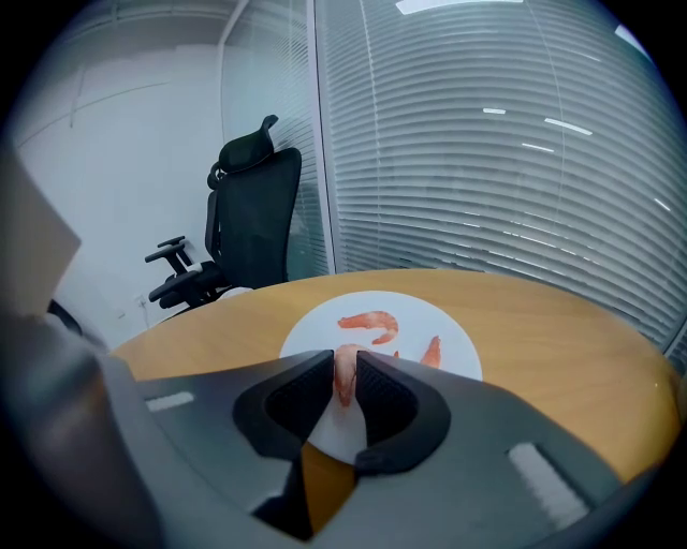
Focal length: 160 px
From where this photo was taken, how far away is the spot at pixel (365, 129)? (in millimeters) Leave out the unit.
311
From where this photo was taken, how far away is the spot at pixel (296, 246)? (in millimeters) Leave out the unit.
692
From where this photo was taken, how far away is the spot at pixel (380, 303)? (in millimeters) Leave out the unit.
165
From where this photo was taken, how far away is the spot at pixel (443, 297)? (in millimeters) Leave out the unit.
181
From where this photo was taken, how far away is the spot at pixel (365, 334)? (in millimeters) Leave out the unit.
135
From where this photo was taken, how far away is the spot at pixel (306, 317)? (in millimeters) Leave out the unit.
152
